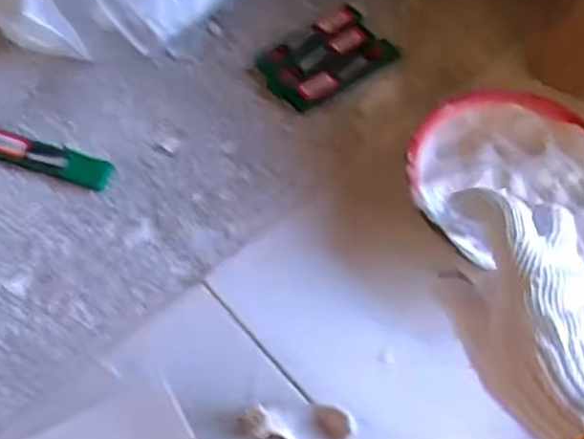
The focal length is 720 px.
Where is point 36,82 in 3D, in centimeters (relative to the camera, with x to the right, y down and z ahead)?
(-22.2, -11.9, 62.2)

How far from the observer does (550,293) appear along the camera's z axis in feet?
1.215

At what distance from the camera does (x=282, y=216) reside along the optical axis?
1.880 ft

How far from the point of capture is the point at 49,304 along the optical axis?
51.5cm

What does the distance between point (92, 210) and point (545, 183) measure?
1.145 feet

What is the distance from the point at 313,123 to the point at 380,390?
0.241m

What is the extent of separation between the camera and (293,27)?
2.252 feet

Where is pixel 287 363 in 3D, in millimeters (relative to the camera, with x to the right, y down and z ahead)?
(-3, 103, 507)

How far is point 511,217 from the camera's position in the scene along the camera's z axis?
387mm

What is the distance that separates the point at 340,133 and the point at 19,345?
308 millimetres

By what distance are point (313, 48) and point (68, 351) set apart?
342mm

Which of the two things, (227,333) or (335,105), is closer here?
(227,333)

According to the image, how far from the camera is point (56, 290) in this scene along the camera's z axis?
523mm

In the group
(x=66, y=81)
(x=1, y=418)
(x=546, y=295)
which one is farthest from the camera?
(x=66, y=81)

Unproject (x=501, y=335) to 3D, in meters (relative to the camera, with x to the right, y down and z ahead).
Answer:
(0.109, 0.060, 0.376)

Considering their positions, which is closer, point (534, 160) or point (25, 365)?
point (25, 365)

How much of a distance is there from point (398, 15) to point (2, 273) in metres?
0.431

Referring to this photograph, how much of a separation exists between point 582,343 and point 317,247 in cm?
24.0

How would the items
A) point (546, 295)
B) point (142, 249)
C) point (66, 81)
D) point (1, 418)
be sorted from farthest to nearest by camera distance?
1. point (66, 81)
2. point (142, 249)
3. point (1, 418)
4. point (546, 295)

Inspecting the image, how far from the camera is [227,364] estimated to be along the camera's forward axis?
50.0 centimetres

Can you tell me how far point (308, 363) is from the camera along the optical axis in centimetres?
50.8

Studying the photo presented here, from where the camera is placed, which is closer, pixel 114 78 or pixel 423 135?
pixel 423 135

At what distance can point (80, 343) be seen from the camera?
0.502 meters
